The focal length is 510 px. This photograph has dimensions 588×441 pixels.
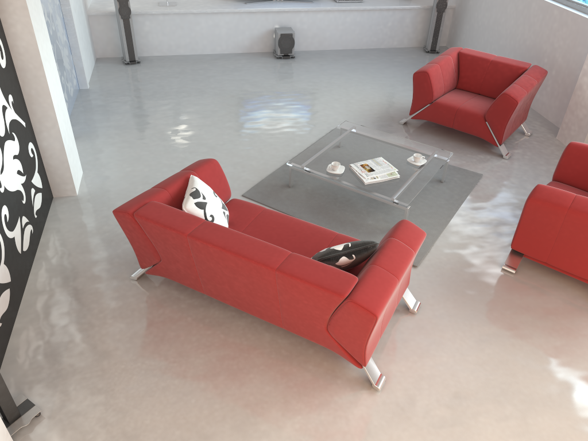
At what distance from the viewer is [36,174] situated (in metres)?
4.09

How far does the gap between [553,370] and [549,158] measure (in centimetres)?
293

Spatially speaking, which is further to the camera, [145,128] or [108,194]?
[145,128]

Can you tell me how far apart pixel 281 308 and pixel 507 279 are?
1.88 m

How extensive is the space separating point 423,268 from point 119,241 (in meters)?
2.39

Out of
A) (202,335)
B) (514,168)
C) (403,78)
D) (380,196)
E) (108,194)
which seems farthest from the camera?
(403,78)

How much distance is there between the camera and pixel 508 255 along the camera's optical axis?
393 centimetres

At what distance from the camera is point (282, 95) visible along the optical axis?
21.4 ft

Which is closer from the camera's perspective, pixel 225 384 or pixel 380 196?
pixel 225 384

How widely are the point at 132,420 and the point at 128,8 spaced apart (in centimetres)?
578

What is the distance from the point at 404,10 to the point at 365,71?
57.2 inches

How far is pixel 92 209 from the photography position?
4.38 meters

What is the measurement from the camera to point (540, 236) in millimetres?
3723

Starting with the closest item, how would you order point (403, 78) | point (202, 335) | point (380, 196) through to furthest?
1. point (202, 335)
2. point (380, 196)
3. point (403, 78)

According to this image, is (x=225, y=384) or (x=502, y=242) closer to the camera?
(x=225, y=384)

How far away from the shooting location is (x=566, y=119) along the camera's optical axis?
560 cm

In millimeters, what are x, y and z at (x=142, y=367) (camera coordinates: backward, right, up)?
(-3087, -921, -889)

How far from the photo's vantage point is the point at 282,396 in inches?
116

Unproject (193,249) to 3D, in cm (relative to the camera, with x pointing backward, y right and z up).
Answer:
(-302, -59, -17)

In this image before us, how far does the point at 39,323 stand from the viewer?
334cm

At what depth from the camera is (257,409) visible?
2.88 m

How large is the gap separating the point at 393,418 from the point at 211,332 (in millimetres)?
1251

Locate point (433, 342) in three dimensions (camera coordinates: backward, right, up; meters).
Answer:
(-3.32, 0.91, -0.79)
